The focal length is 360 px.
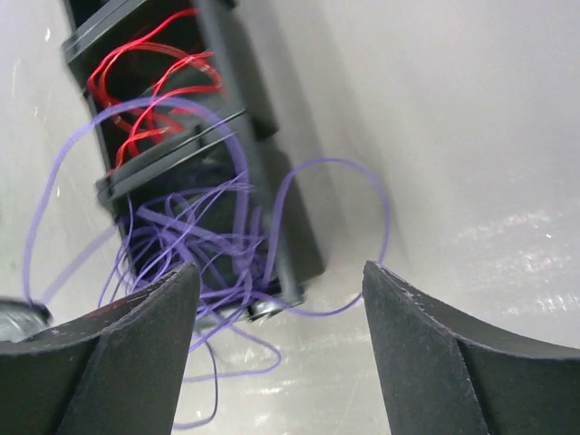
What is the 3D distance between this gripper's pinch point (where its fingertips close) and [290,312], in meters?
0.154

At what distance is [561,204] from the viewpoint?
21.7cm

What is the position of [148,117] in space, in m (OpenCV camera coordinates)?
(-0.139, -0.101, 0.347)

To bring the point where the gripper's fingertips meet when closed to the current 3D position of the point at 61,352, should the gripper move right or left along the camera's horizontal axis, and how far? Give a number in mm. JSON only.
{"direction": "left", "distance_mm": 34}

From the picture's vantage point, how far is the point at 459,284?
9.50 inches

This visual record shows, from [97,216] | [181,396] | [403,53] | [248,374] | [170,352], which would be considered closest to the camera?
[170,352]

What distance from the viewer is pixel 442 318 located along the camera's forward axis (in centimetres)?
8.8

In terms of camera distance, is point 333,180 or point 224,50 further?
point 333,180

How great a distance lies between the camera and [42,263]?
42.6 centimetres

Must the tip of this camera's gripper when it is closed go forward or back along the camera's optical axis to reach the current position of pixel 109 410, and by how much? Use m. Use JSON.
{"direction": "back", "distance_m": 0.076}

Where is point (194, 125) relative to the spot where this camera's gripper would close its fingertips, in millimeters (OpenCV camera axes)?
(-59, -83, 84)

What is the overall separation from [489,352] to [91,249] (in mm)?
414

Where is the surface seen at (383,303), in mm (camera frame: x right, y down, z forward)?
(31, 28, 118)

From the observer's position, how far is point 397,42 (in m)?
0.256

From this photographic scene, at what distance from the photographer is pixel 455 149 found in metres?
0.241

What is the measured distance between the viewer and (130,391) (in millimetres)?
82

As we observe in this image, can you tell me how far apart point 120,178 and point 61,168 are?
0.208 metres

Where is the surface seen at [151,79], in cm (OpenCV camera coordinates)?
(-13.2, -13.5, 33.8)

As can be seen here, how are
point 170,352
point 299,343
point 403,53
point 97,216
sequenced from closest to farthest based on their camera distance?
point 170,352, point 403,53, point 299,343, point 97,216

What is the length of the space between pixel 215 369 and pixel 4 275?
0.337 m

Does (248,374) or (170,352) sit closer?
(170,352)

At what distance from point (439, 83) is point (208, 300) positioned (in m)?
0.218

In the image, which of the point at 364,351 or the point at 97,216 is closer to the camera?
the point at 364,351

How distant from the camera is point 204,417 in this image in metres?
0.330

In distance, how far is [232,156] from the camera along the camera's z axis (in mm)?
228

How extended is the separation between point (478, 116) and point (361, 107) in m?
0.081

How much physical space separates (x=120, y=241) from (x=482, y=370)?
37.7cm
